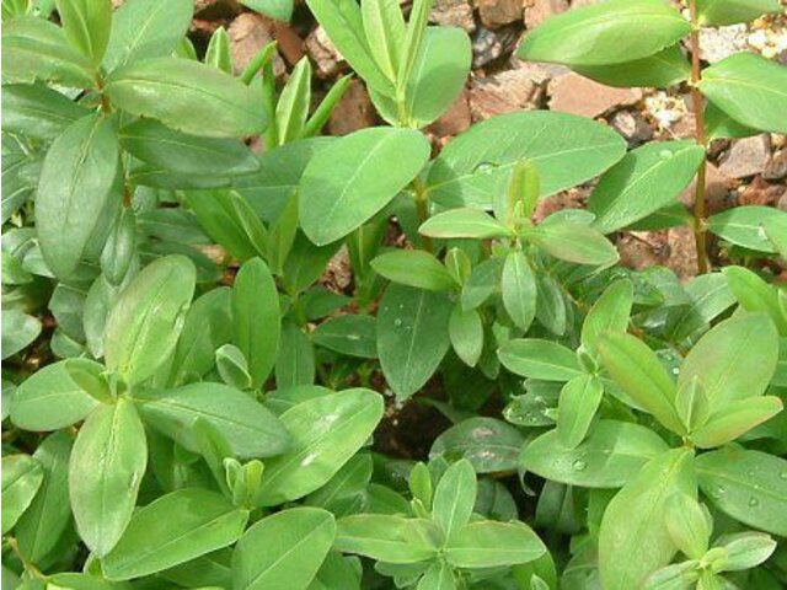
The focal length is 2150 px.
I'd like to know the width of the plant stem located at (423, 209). 0.3 cm.
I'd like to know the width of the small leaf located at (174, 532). 2.1 cm.
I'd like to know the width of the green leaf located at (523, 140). 2.9 cm.
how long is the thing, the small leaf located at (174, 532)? 4.6 cm.
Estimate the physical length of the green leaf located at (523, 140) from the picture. 6.5 cm.
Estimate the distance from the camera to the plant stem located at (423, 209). 73.1 cm.
